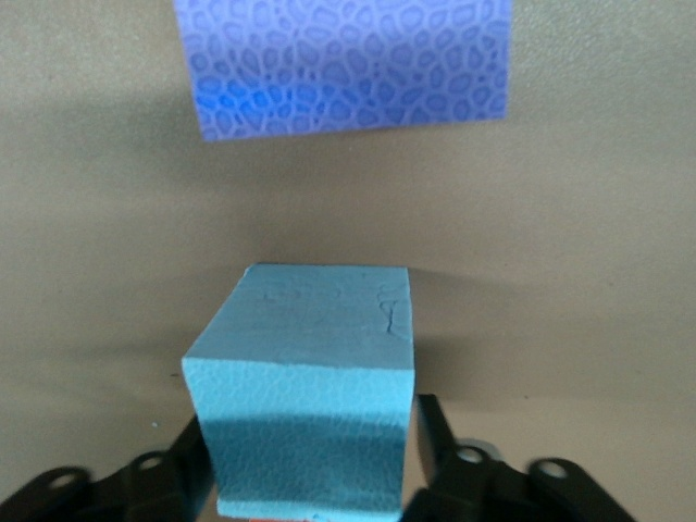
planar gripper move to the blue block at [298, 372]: left 0.3 cm, up 3.9 cm
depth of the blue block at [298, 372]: 10.5 cm
